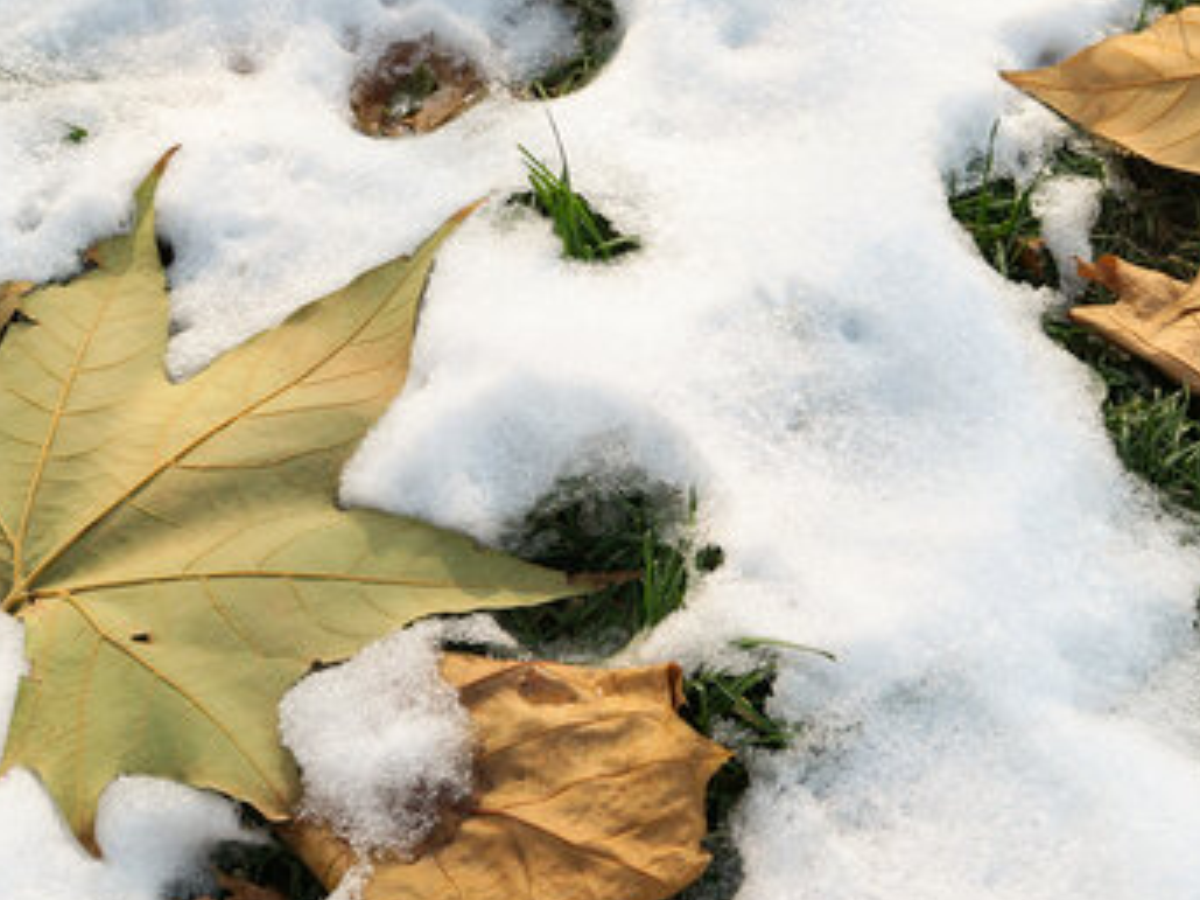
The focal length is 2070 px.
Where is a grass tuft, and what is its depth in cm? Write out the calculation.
Pixel: (610, 555)
Endpoints: (516, 639), (694, 499)
Size in pixels = sqrt((694 - 516)^2 + (639 - 499)^2) = 226 px
Actual size: about 5.5 cm
Distance = focal length * actual size / size in pixels = 2070 * 5.5 / 226 = 50.4 cm
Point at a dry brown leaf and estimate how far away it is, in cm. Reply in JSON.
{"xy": [540, 828], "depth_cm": 45.2}
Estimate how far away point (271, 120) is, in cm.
57.9
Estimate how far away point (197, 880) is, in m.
0.47
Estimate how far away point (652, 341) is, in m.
0.52
